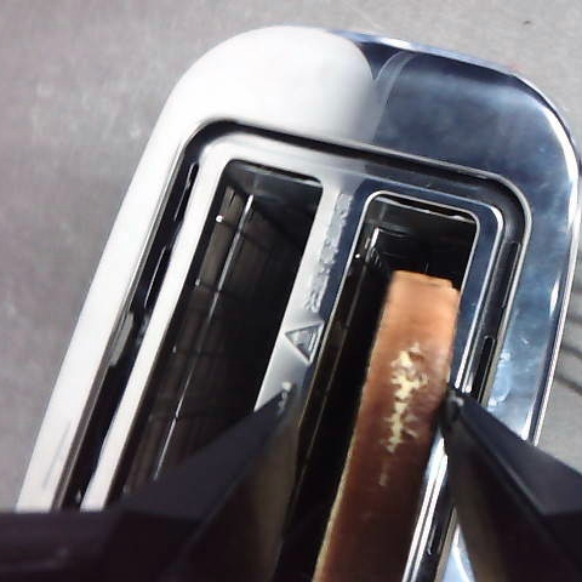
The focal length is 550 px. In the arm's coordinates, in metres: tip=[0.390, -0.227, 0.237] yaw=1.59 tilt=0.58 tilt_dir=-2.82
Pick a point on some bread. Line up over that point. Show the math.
Bread: at (398, 401)
Where the gripper would land: (370, 403)
Offset right in the picture: about 0.008 m
Offset up in the picture: about 0.000 m
Picture right, in the arm's axes = (cos(yaw), sin(yaw)) = (cos(1.59), sin(1.59)) = (-0.019, 1.000)
Picture up, in the arm's axes = (-sin(yaw), cos(yaw)) = (-1.000, -0.019)
Move = offset right * picture right + offset up * picture up = 0.008 * (-0.019, 1.000) + 0.000 * (-1.000, -0.019) = (0.000, 0.008) m
New position = tip + move = (0.390, -0.227) + (0.000, 0.008) = (0.390, -0.219) m
Distance to move = sqrt(0.000^2 + 0.008^2) = 0.008 m
Already lined up (within 0.02 m)? 0.008 < 0.02, so yes
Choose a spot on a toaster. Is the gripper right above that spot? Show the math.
Toaster: at (326, 85)
Where the gripper would land: (370, 403)
Offset right in the picture: about -0.021 m
Offset up in the picture: about 0.108 m
Picture right, in the arm's axes = (cos(yaw), sin(yaw)) = (cos(1.59), sin(1.59)) = (-0.019, 1.000)
Picture up, in the arm's axes = (-sin(yaw), cos(yaw)) = (-1.000, -0.019)
Move = offset right * picture right + offset up * picture up = -0.021 * (-0.019, 1.000) + 0.108 * (-1.000, -0.019) = (-0.108, -0.023) m
New position = tip + move = (0.390, -0.227) + (-0.108, -0.023) = (0.282, -0.250) m
Distance to move = sqrt((-0.108)^2 + (-0.023)^2) = 0.110 m
Lined up (within 0.02 m)? 0.110 >= 0.02, so no
